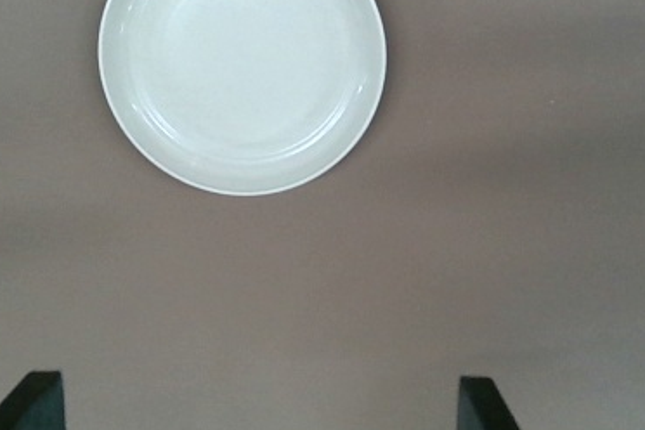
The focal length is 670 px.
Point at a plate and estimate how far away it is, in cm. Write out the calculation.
Position in the image: (243, 58)
Edges: (99, 53), (385, 53)
Size in pixels = 385 − 99 = 286 px
Real size ≈ 19.7 cm
Depth = focal length × real size / size in pixels = 670 × 19.7 / 286 = 46.2 cm
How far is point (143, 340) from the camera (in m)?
0.562
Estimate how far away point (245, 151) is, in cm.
50.2
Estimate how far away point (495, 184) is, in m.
0.521
